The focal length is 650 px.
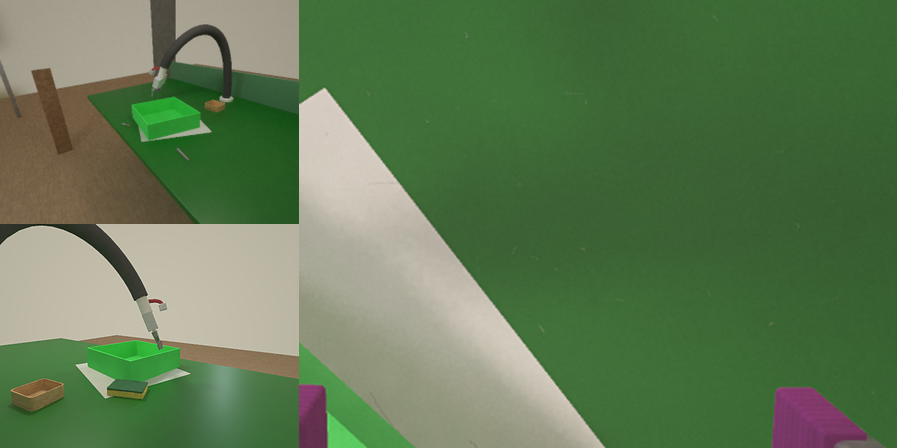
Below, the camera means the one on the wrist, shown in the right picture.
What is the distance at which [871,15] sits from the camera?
32.5cm

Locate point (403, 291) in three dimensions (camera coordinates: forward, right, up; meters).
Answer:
(0.242, -0.076, -0.026)

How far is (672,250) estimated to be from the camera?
0.897ft

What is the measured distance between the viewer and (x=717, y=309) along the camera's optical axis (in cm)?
27.2

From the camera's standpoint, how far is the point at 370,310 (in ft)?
0.777

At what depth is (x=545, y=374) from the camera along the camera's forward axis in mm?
248

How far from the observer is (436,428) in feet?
0.765

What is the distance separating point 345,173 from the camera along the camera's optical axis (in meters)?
0.246

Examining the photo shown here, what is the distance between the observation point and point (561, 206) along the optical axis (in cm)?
26.6

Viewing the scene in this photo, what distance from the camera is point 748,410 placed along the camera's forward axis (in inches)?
10.44
